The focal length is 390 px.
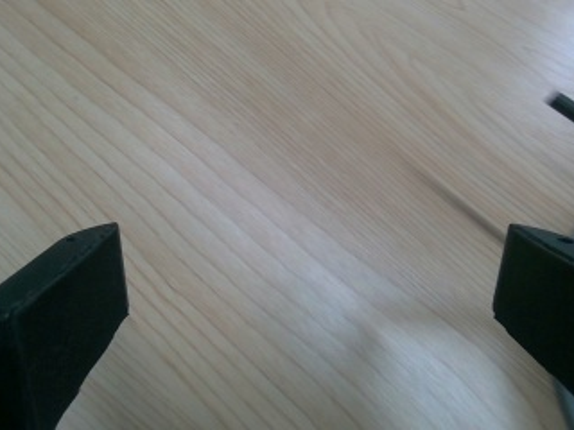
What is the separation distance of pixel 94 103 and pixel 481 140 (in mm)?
178

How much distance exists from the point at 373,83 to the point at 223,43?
0.08m

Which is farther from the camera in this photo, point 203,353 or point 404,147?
point 404,147

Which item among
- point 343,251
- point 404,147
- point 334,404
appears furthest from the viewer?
point 404,147

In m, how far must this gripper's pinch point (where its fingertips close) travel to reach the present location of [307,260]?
0.04

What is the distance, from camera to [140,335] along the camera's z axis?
13.8 cm

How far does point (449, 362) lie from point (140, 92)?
0.563ft

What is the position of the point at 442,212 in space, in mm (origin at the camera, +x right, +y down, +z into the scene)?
(65, -1, 165)

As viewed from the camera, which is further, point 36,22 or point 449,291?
point 36,22

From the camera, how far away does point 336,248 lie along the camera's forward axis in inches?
6.15

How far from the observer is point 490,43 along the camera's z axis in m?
0.20

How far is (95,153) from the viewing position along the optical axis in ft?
0.54

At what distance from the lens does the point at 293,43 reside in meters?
0.20

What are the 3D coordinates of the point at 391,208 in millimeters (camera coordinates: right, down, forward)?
(44, -3, 165)

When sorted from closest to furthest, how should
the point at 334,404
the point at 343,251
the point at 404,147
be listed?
the point at 334,404 → the point at 343,251 → the point at 404,147

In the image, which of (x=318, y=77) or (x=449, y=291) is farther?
(x=318, y=77)

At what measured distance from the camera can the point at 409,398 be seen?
13.7 cm

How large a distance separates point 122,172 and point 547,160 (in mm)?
188

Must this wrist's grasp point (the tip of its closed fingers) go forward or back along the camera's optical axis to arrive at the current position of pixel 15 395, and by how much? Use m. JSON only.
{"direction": "back", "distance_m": 0.058}

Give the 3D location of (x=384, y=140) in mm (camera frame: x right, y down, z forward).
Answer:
(44, -34, 177)

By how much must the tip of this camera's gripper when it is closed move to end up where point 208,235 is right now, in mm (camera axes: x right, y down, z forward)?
(-36, 2, 42)

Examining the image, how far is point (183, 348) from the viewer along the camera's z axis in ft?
0.45

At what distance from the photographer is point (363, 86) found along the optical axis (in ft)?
0.62

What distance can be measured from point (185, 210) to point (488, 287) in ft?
0.41

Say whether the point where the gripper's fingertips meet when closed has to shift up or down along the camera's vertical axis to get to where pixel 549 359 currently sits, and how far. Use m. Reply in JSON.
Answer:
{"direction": "down", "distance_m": 0.022}

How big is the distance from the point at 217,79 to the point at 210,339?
0.12m

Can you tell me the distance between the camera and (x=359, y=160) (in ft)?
0.56
